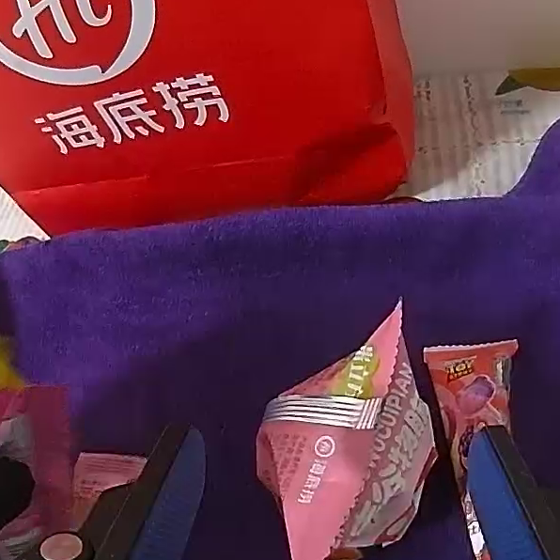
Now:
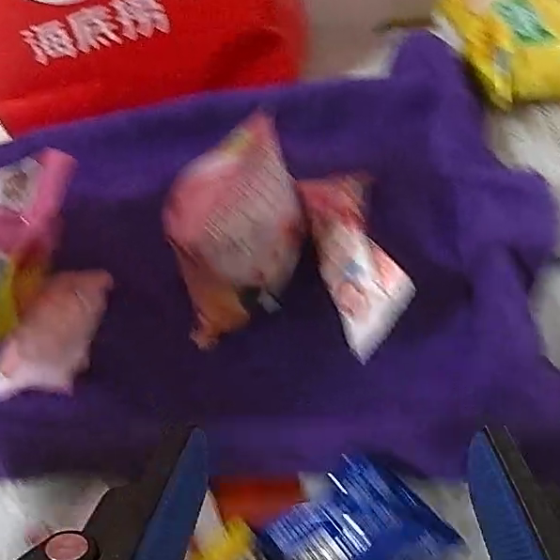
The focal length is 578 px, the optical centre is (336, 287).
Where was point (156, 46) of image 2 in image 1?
[217, 138]
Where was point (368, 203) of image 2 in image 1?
[511, 387]
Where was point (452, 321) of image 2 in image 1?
out of view
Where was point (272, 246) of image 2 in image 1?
[402, 509]
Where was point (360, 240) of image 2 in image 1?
hidden
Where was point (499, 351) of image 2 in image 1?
out of view
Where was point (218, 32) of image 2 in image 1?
[305, 124]
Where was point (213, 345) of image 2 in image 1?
out of view
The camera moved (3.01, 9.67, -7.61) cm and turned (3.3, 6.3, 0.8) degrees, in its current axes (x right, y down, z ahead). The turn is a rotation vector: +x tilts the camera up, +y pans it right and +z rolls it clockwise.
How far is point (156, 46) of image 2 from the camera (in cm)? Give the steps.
Match in image 1: (217, 138)
Lens distortion: too large to triangulate
Estimated depth ≈ 31.8 cm
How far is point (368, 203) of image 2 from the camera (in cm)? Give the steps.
Match in image 1: (511, 387)
Lens distortion: too large to triangulate
Estimated depth ≈ 30.3 cm
